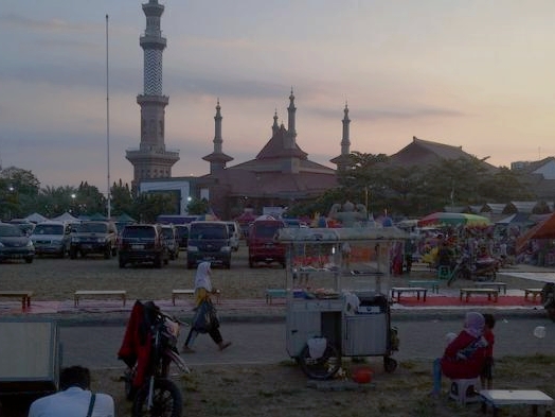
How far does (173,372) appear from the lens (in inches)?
365

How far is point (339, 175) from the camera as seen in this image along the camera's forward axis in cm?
5261

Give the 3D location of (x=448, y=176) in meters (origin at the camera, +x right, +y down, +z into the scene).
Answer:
(11.66, -2.17, 49.53)

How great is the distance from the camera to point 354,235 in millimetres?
9852

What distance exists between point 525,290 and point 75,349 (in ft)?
37.5

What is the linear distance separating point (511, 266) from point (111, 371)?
23.2m

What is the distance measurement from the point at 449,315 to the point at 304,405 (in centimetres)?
757

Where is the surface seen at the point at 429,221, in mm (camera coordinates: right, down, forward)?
(5599, 469, 26743)

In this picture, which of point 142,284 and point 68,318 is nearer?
point 68,318

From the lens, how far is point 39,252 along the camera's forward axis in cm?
3211

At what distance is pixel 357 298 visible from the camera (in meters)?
9.48

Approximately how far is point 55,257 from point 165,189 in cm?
4708

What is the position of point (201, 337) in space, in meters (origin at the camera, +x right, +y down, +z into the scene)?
(-1.30, 2.22, 12.34)

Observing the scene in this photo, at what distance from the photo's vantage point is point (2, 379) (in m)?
7.02

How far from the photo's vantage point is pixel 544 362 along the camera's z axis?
1038 centimetres

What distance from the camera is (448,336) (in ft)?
28.1

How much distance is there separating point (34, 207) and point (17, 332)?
66332mm

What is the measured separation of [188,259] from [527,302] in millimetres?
13385

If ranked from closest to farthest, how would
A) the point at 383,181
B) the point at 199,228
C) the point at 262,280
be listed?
the point at 262,280, the point at 199,228, the point at 383,181

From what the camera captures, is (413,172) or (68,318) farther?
(413,172)

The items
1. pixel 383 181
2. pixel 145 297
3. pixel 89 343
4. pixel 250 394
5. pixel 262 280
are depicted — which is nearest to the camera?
pixel 250 394

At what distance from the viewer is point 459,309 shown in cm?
1568

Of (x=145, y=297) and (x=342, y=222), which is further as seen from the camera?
(x=342, y=222)
